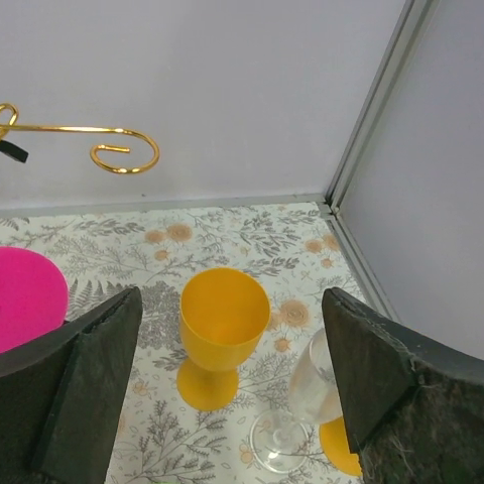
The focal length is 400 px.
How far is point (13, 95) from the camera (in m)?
0.501
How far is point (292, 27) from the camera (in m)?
0.520
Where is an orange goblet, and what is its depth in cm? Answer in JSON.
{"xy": [225, 305], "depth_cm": 40.6}
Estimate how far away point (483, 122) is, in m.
0.455
